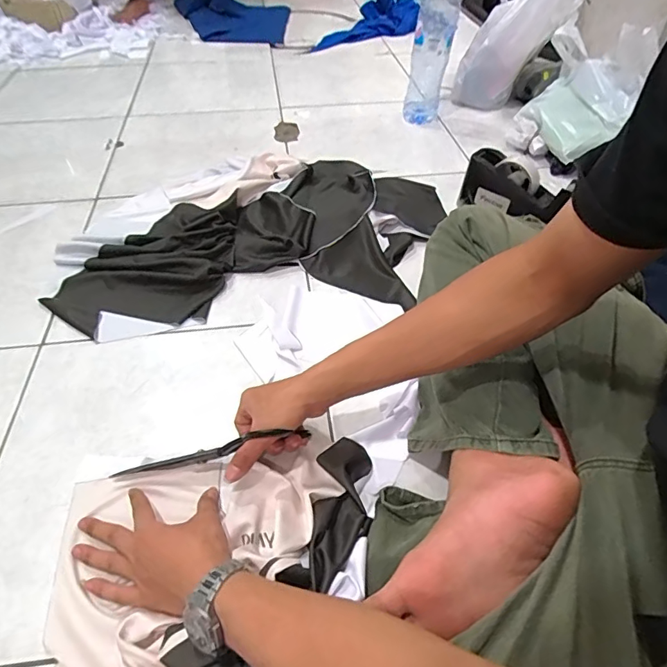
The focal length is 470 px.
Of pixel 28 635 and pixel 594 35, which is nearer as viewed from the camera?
pixel 28 635

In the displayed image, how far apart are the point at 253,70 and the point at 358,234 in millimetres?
913

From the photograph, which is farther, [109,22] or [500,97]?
[109,22]

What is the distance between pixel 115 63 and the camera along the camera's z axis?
4.793 ft

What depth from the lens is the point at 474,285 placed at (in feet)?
1.458

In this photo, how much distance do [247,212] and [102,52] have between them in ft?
3.792

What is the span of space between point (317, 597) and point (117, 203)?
83.3cm

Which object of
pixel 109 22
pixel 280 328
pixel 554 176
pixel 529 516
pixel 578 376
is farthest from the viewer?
pixel 109 22

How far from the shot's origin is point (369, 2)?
174.9cm

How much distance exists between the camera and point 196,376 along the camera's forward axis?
63.5 centimetres

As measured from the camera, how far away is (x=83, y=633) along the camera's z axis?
1.409ft

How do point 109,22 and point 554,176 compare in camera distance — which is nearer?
point 554,176

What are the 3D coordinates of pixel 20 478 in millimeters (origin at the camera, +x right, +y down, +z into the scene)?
(-360, 166, 530)

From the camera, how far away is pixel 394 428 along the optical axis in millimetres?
579

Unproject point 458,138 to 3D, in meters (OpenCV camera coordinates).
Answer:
(0.295, -0.461, 1.124)

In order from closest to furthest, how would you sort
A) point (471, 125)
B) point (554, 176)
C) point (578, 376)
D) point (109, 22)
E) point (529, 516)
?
point (529, 516)
point (578, 376)
point (554, 176)
point (471, 125)
point (109, 22)

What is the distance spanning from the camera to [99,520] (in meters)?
0.485

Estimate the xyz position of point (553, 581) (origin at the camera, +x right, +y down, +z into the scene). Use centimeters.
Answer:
(16.3, 18.5, 35.6)

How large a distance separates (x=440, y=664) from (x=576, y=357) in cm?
34.2

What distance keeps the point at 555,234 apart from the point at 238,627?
0.402 metres

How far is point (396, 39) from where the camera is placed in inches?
62.43

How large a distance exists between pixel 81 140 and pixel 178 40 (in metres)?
0.707

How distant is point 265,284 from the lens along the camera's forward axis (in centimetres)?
75.9
